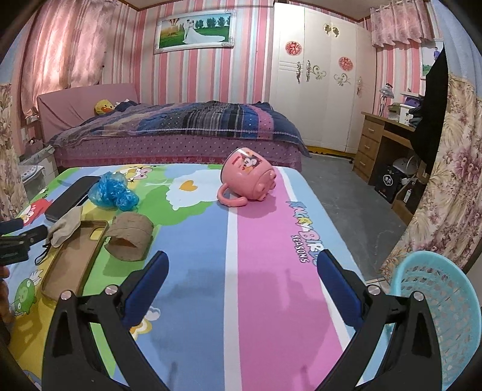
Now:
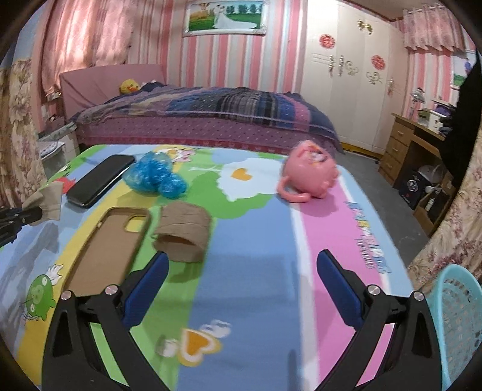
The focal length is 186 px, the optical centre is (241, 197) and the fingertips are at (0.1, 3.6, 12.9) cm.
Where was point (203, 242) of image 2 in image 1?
[142, 243]
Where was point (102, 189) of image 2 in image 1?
[73, 207]
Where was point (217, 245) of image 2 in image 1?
[156, 246]
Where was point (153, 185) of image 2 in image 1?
[111, 201]
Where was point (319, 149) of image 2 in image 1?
[254, 155]
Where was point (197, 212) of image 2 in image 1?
[139, 219]
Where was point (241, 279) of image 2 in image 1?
[172, 274]
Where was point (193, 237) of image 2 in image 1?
[133, 238]
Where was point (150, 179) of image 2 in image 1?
[108, 195]
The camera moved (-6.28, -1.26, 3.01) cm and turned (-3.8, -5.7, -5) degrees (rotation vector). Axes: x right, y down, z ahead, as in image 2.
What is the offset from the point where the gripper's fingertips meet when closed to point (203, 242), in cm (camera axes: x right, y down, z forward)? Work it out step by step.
Same point in image 1: (142, 243)
Lens distortion: too large to triangulate
Depth ≈ 16.6 cm
Right of the camera ≈ -3.5 cm
Down from the camera ≈ 4.2 cm
From the fingertips = (right, down, depth) - fingertips = (-3.5, 4.2, 16.6) - (0.1, 3.6, 12.9) = (-3.6, 0.6, 3.7) cm
Would the fingertips close on that exact spot? no
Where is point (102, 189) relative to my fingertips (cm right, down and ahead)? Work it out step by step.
Same point in image 1: (73, 207)
Lens distortion: too large to triangulate
Depth ≈ 24.3 cm
Right of the camera ≈ -22.9 cm
Down from the camera ≈ -1.3 cm
From the fingertips = (right, down, depth) - fingertips = (-22.9, -1.3, 24.3) - (0.1, 3.6, 12.9) = (-23.0, -4.9, 11.4) cm
Would the fingertips close on that exact spot? no
